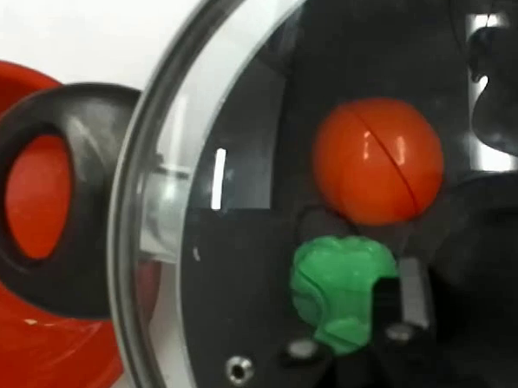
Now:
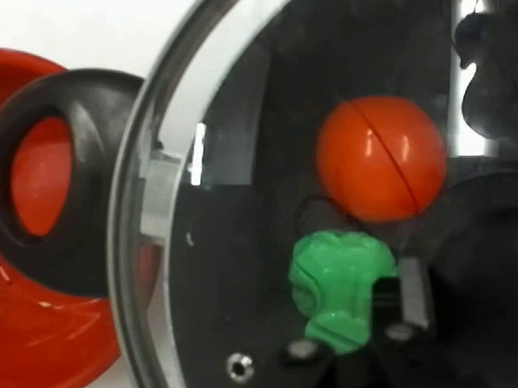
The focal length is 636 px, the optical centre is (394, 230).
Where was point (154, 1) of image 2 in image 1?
[134, 1]
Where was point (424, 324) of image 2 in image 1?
on the gripper
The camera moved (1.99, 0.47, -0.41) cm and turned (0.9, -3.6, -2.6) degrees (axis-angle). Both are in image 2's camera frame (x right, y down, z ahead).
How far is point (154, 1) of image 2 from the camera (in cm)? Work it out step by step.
In image 1: (134, 1)
Lens distortion: small
Without the rotation = (134, 1) rotated by (-0.9, 3.6, 2.6) degrees = (191, 7)
Parallax in x = 191 − 154 = 37 px
Pixels from centre = 191 − 394 = -203 px
Depth = (focal length × move right − pixels from centre × move ahead) / parallax = (636 × 1.99 − (-203) × (-0.41)) / 37 = (1265.64 − 83.23) / 37 = 1182.41 / 37 = 32.0 cm
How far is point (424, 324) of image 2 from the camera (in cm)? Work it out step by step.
In image 1: it moves with the camera, so can't triangulate
Estimated depth ≈ 12.9 cm
